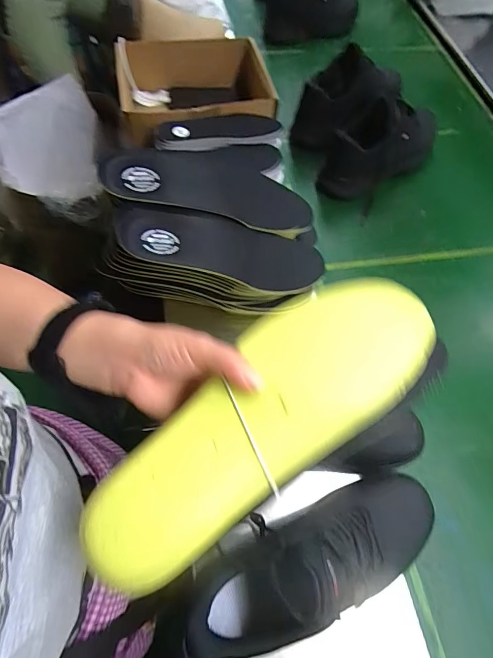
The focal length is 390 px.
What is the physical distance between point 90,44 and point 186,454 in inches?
67.28

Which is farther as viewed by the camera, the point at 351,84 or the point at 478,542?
the point at 351,84

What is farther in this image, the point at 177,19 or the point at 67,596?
the point at 177,19

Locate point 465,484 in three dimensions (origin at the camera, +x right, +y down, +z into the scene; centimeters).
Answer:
(28.6, 20.3, 50.6)

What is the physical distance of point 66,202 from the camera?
0.995m

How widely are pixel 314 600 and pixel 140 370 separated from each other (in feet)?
0.746

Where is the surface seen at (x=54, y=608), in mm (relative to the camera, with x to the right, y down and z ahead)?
(-129, 188, 260)

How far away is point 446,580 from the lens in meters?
0.453

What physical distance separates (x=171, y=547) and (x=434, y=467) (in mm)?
411

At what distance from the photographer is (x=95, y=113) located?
1.173m

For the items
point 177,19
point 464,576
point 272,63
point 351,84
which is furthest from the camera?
point 272,63

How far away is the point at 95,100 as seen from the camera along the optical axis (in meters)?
1.202

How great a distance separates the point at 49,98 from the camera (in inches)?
42.14

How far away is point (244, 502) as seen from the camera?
0.788ft

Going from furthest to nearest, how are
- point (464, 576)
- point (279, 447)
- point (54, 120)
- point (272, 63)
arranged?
1. point (54, 120)
2. point (272, 63)
3. point (464, 576)
4. point (279, 447)

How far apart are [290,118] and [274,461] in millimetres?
759

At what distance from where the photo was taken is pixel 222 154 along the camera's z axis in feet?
2.078

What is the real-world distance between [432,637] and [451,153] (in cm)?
86.2

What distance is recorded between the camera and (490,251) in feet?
2.313

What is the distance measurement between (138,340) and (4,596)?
0.163 meters

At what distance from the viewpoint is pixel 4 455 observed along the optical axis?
0.725 feet

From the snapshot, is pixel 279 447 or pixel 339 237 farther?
pixel 339 237

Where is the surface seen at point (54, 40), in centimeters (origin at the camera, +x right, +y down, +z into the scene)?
(-57.4, -86.4, 115.7)
